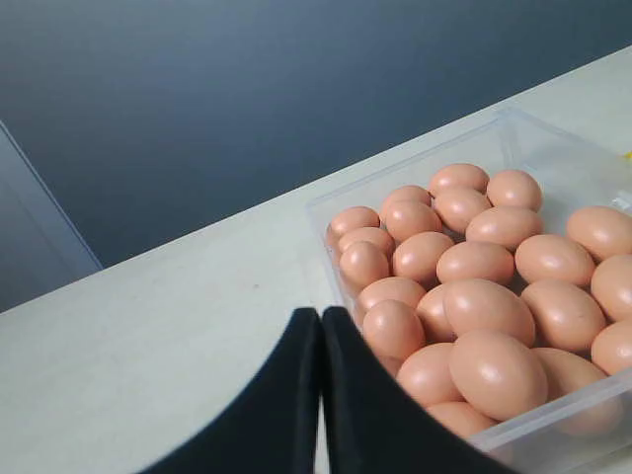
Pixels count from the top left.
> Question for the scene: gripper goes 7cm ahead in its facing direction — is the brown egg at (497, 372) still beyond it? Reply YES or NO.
YES
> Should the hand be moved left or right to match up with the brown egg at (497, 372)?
right
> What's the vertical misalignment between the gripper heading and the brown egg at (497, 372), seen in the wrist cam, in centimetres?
down 9.3
